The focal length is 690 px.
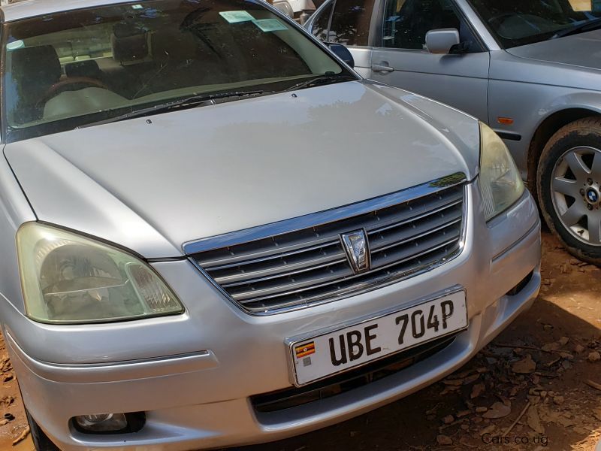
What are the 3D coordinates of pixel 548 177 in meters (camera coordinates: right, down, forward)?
(1.29, -0.25, 3.58)

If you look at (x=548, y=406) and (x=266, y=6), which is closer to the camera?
(x=548, y=406)

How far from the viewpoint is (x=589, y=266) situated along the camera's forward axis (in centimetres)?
351

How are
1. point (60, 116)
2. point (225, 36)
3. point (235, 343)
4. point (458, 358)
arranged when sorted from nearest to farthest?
point (235, 343)
point (458, 358)
point (60, 116)
point (225, 36)

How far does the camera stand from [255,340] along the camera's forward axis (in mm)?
1822

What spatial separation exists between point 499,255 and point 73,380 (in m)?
1.34

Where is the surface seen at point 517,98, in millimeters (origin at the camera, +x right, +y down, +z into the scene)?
(1151, -674, 3635)

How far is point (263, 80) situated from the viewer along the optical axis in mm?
3111

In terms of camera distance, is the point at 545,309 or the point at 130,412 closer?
the point at 130,412

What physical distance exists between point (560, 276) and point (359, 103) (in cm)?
147

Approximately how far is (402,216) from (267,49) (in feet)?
5.00

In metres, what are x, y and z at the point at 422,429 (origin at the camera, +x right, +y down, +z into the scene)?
(0.43, 0.72, 2.44)

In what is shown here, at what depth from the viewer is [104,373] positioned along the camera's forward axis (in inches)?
70.2

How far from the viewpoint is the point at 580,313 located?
122 inches

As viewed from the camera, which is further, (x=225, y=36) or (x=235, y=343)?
(x=225, y=36)

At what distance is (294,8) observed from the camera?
1222 centimetres

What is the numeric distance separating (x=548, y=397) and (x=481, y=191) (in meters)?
0.85

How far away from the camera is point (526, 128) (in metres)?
3.61

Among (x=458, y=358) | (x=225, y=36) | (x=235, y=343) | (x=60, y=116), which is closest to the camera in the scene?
(x=235, y=343)

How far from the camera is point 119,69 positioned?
2973 mm

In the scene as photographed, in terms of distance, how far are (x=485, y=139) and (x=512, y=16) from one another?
71.0 inches

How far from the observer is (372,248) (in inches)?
79.4

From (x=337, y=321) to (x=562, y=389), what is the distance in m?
1.15
